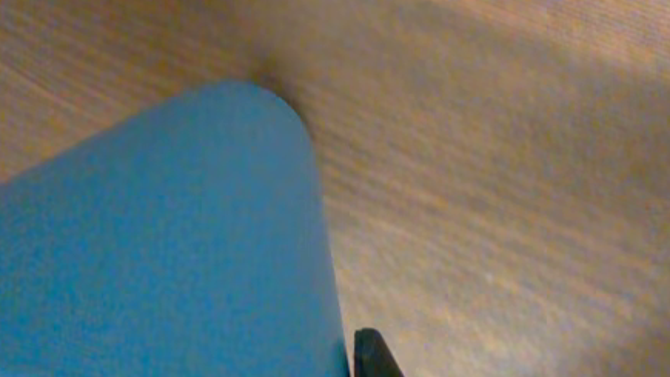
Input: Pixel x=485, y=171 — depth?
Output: 0.209 meters
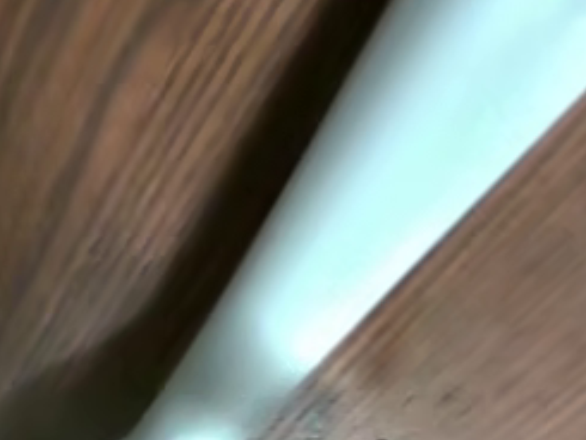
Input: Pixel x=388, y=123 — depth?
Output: 0.078 meters
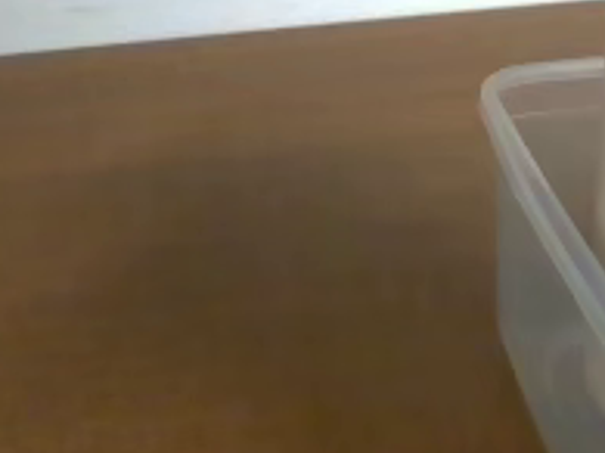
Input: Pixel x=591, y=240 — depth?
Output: 0.349 meters
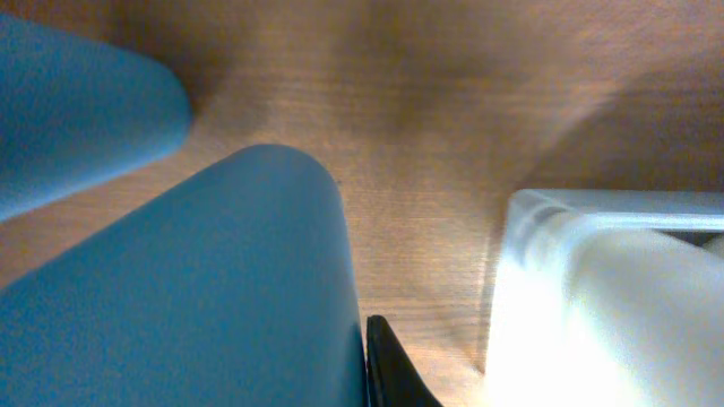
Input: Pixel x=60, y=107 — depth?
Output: 0.141 meters
